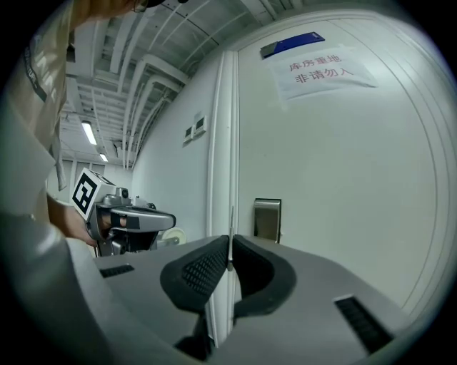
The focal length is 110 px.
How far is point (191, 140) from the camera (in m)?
0.54
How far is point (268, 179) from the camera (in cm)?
27.6
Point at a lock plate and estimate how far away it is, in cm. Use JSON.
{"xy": [267, 219], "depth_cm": 25.7}
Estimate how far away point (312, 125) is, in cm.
20.9
